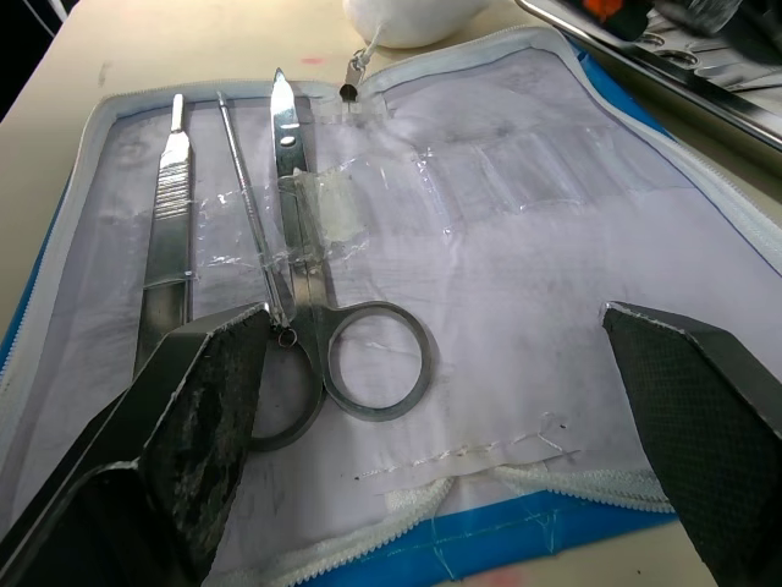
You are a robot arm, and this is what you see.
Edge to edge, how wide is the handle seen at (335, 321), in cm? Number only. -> 2.3
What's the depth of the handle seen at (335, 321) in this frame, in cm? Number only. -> 10.7
